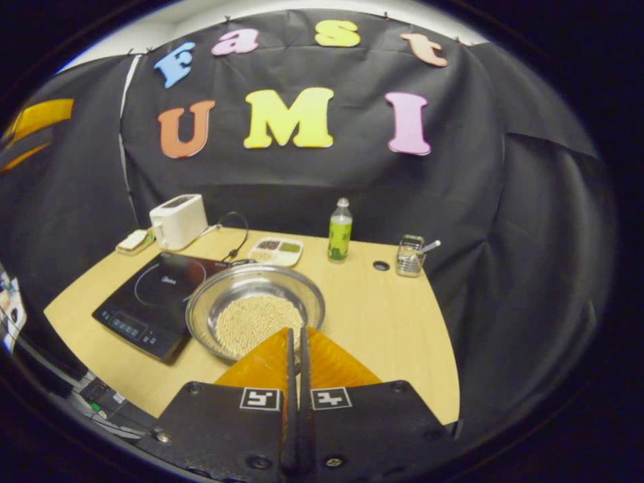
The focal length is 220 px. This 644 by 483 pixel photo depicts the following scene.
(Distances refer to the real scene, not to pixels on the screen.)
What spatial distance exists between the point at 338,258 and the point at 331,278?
0.277ft

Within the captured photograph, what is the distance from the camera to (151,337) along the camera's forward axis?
0.868 ft

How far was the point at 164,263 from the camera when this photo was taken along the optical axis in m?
0.480

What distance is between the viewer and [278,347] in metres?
0.114

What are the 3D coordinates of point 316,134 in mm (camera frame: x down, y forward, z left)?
(-468, 740, 9)

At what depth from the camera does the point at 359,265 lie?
66.1cm

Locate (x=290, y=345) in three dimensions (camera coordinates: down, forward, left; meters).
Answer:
(0.072, 0.116, 0.018)

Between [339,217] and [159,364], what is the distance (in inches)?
23.75

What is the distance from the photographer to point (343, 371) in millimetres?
90

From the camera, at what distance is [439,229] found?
2.769 feet

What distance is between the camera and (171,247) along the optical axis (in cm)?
60.6

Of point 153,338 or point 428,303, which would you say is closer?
point 153,338

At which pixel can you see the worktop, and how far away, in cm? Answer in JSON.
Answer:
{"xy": [392, 322], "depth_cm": 44.8}

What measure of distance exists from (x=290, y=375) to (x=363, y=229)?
0.845m

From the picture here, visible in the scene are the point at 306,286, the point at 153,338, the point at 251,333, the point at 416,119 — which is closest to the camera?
the point at 153,338

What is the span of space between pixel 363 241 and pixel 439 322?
21.22 inches

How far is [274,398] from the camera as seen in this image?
0.193 ft

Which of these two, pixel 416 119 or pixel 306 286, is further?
pixel 416 119

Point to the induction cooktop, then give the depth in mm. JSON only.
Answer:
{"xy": [158, 295], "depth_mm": 368}
